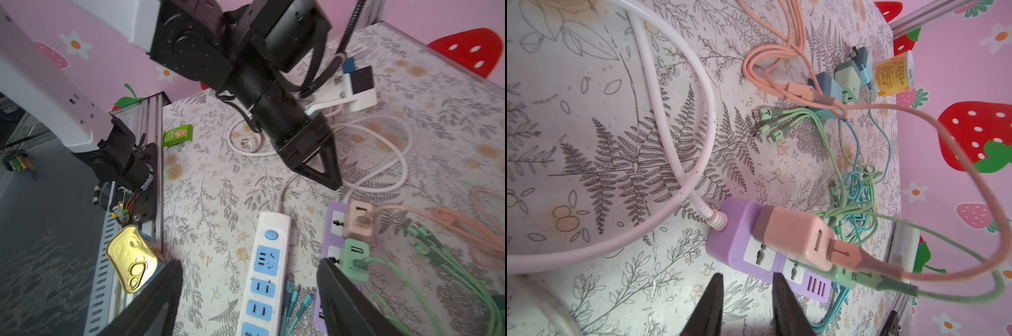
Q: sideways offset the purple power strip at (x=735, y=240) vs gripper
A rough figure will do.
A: 8 mm left.
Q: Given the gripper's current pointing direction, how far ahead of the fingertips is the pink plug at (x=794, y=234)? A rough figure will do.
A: ~27 mm.
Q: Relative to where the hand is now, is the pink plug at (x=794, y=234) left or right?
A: Right.
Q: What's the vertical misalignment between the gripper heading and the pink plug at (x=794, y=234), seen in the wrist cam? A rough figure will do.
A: 4 mm up.
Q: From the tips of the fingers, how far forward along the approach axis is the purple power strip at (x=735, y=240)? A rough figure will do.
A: ~39 mm.
